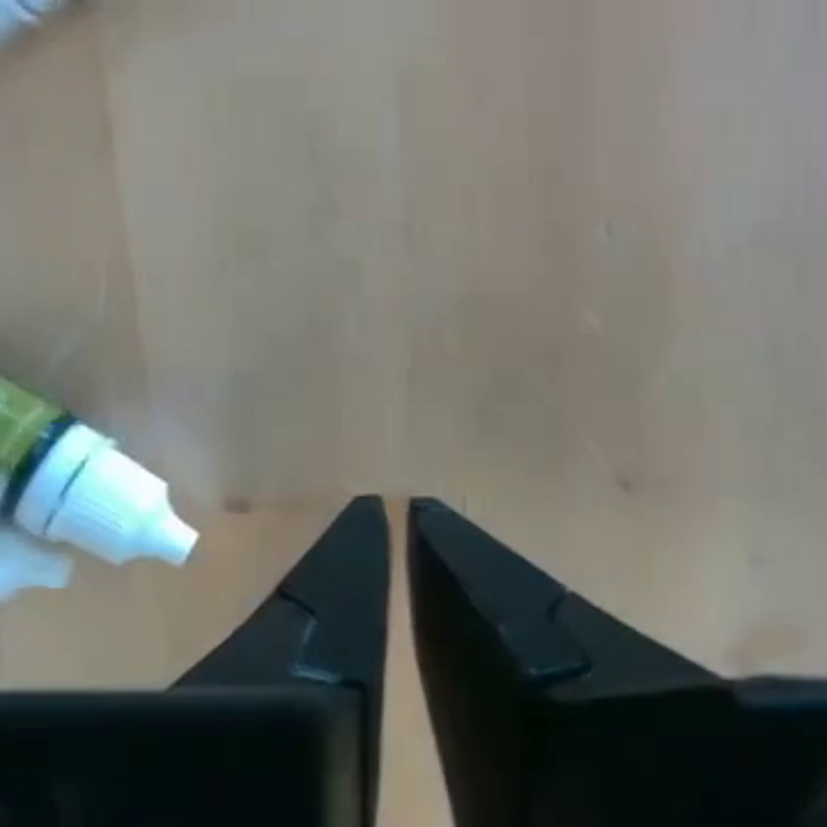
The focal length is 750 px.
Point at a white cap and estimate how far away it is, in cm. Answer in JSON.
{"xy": [95, 506], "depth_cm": 11.5}
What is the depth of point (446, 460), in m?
0.122
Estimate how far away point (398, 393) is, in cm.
11.9
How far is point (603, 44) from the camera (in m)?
0.106
